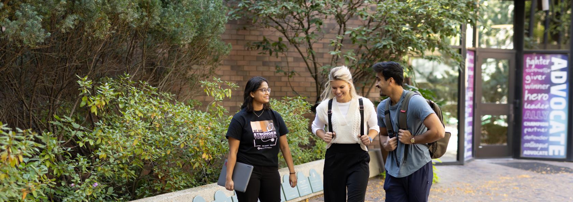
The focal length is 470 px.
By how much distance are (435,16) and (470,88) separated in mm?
4028

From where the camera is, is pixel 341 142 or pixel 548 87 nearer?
pixel 341 142

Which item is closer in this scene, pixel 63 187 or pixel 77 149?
pixel 63 187

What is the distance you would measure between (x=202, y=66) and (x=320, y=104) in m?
3.62

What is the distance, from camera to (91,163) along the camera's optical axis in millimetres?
4719

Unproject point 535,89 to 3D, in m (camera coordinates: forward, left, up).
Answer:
(11.28, -5.97, 0.27)

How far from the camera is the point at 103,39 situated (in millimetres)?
4941

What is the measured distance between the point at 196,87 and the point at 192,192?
9.47 ft

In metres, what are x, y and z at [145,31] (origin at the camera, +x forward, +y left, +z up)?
(5.65, 1.68, 0.84)

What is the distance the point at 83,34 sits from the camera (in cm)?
475

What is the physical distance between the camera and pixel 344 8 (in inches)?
332

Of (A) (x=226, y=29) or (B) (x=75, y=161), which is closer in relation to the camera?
(B) (x=75, y=161)

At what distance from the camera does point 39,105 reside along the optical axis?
517 cm

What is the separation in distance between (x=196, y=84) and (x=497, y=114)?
308 inches

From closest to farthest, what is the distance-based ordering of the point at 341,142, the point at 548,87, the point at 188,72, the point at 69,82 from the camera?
the point at 341,142 < the point at 69,82 < the point at 188,72 < the point at 548,87

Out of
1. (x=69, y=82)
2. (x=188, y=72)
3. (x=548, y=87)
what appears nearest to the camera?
(x=69, y=82)

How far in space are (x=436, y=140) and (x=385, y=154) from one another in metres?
4.85

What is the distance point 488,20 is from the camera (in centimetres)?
1148

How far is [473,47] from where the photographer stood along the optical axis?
10992 mm

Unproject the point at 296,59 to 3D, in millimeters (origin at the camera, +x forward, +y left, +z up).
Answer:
(8922, -190, 777)

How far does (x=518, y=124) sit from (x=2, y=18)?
1102 centimetres

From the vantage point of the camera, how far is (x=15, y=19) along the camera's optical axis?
413cm

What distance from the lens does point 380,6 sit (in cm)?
755
